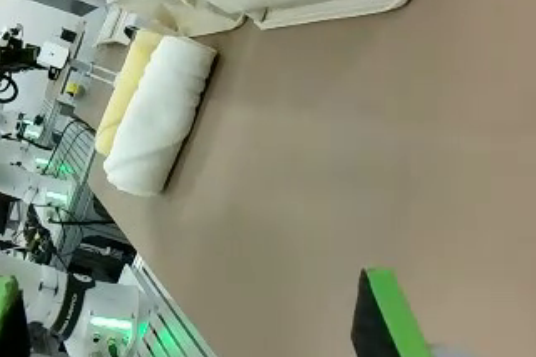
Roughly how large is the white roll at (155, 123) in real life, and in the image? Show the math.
True span ≈ 20.7 cm
Edge pixels: (125, 190), (194, 42)
Span in the image = √((194 - 125)² + (190 - 42)²) = 163 px
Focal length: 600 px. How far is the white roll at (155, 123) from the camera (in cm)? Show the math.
Depth = focal length · true span / span in the image = 600 · 20.7 / 163 = 76.2 cm
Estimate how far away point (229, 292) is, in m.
0.529
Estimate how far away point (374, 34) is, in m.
0.463
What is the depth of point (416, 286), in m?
0.331
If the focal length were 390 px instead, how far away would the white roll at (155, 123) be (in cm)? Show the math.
Depth = focal length · true span / span in the image = 390 · 20.7 / 163 = 49.5 cm
